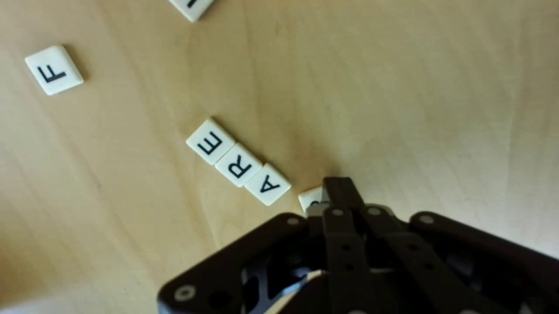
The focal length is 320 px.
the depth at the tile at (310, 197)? roughly 17.2 centimetres
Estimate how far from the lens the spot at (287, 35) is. roughly 14.2 centimetres
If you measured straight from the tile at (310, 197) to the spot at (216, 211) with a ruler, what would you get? roughly 5.3 centimetres
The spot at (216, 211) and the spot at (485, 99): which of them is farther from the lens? the spot at (216, 211)
